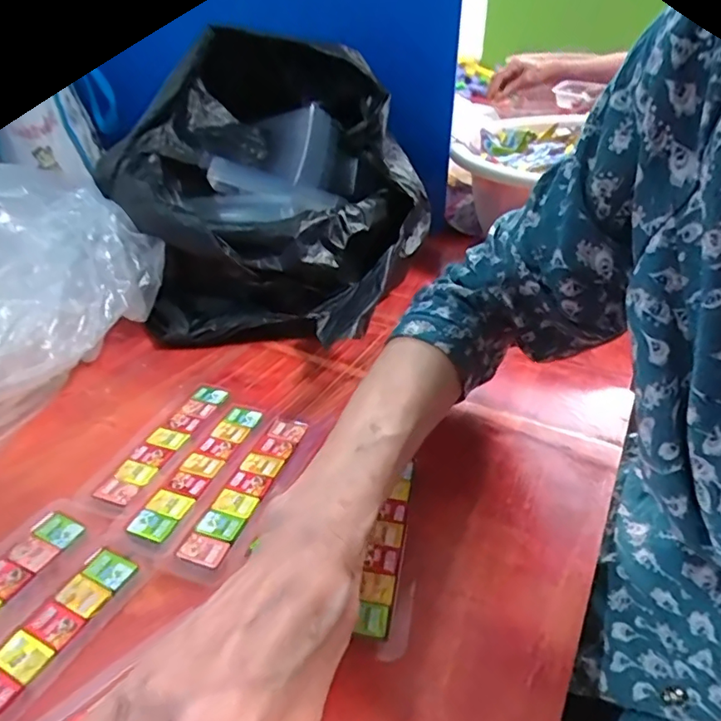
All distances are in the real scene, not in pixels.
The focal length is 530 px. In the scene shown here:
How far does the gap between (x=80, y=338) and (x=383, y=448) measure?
0.269m

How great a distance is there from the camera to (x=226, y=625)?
0.191 meters

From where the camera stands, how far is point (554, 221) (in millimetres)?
283

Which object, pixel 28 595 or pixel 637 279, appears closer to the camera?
pixel 637 279

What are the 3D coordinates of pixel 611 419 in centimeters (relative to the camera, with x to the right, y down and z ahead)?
(25.5, 5.9, 53.6)

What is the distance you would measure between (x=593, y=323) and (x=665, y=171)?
100 millimetres

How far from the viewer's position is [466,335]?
1.045ft

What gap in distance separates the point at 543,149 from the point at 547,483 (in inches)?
15.55

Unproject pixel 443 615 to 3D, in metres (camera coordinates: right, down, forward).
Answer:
(0.042, 0.129, 0.267)

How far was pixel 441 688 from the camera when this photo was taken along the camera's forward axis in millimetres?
240

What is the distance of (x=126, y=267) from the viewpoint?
449 millimetres

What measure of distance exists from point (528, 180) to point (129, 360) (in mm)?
440

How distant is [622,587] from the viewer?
293 mm

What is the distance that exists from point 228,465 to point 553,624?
210 millimetres

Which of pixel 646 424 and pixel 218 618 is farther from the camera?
pixel 646 424

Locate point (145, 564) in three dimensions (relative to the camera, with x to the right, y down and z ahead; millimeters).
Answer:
(-117, 111, 287)

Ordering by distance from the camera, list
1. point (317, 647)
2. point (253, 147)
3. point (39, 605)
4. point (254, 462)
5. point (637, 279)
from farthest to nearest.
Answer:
point (253, 147) > point (254, 462) > point (39, 605) > point (637, 279) > point (317, 647)

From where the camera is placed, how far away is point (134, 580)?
11.02 inches

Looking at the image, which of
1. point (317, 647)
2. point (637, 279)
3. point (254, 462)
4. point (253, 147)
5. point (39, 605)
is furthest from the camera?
point (253, 147)

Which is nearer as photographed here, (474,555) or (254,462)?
(474,555)

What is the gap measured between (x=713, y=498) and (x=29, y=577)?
34.1 centimetres

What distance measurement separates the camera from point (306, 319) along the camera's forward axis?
0.472 metres

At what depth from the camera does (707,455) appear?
0.765ft
